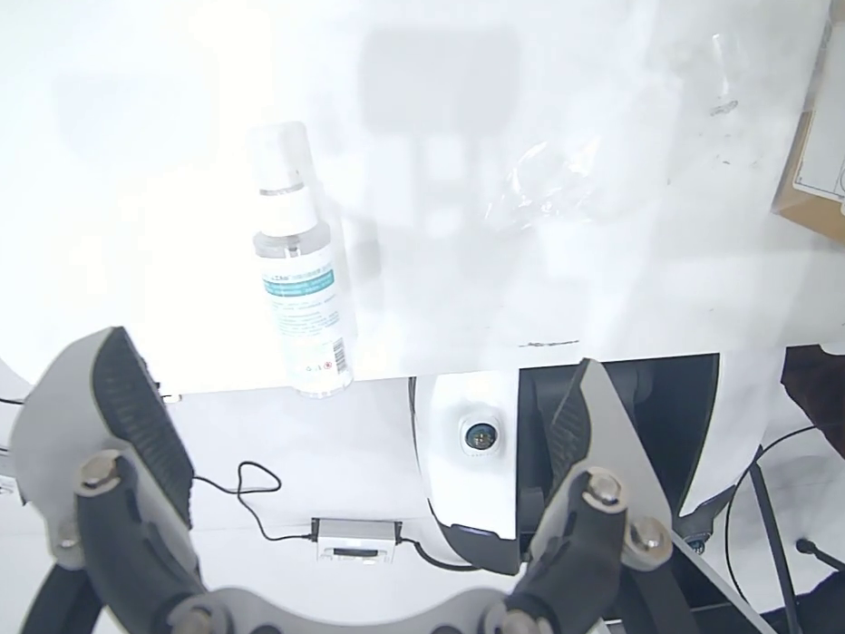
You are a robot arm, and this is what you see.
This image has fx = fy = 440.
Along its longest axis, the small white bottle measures fourteen centimetres.
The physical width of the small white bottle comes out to three centimetres.
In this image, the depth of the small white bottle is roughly twenty-one centimetres.
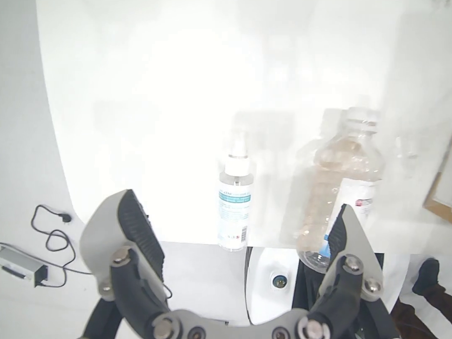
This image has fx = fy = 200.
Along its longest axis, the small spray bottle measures fourteen centimetres.
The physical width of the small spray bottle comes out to four centimetres.
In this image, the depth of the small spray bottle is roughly twenty-one centimetres.
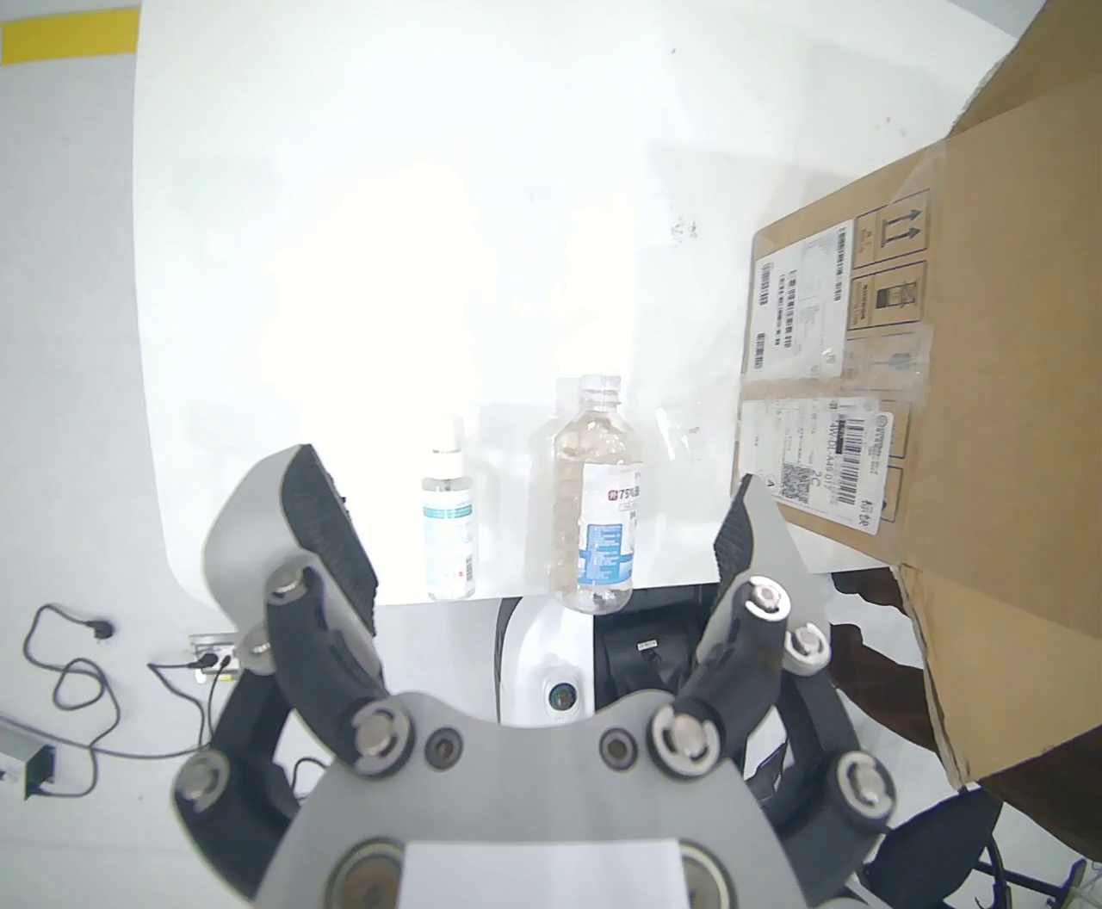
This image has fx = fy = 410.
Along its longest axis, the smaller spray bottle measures fourteen centimetres.
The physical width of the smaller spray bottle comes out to four centimetres.
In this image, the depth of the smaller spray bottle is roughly thirty centimetres.
